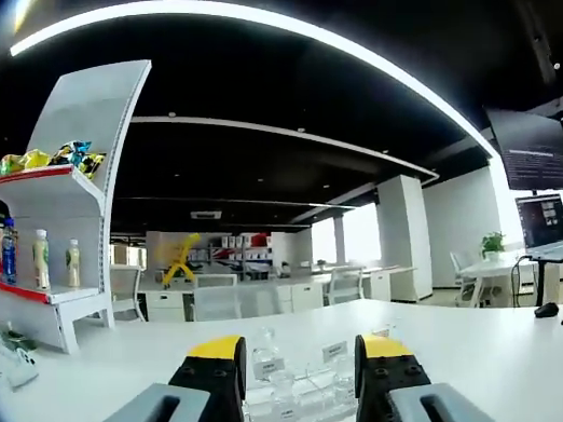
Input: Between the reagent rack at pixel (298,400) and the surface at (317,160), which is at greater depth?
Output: The surface at (317,160).
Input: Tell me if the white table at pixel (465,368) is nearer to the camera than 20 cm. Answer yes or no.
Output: No.
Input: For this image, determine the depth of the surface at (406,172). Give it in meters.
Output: 4.249 m.
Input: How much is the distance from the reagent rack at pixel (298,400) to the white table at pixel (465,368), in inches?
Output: 13.8 in.
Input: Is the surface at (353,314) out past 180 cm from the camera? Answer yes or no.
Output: No.
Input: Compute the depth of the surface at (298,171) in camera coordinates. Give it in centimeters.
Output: 425.1 cm.
